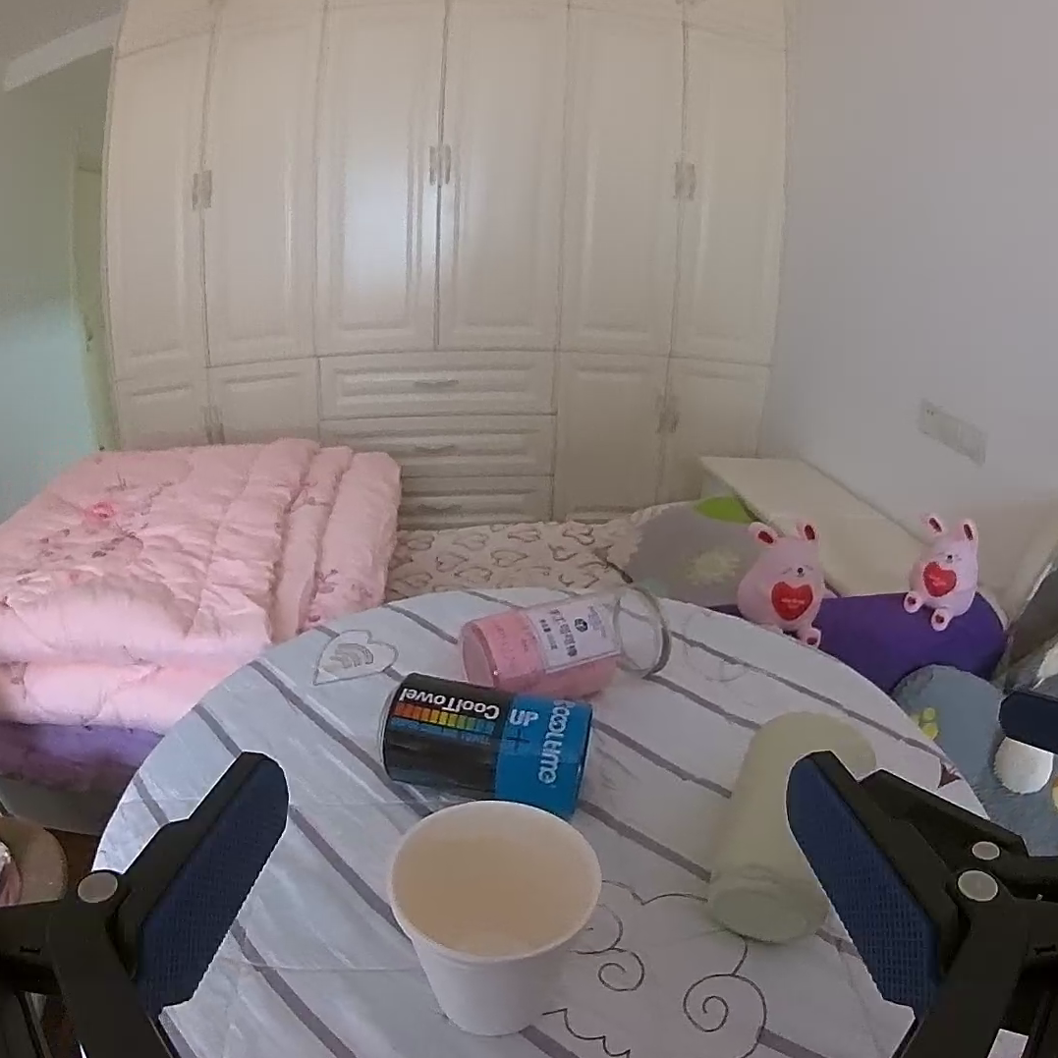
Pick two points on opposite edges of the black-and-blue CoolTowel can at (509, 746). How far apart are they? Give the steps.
Physical span ≈ 10.7 cm
Edge pixels: (384, 722), (585, 762)
Span in the image = √((585 - 384)² + (762 - 722)²) = 205 px
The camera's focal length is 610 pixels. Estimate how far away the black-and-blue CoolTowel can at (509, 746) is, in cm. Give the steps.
Distance = focal length · physical span / span in the image = 610 · 10.7 / 205 = 31.8 cm
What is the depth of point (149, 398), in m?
1.72
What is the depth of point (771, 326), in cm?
188.0
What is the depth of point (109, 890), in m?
0.06
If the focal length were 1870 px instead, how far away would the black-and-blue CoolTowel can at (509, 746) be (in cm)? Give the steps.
Distance = focal length · physical span / span in the image = 1870 · 10.7 / 205 = 97.6 cm
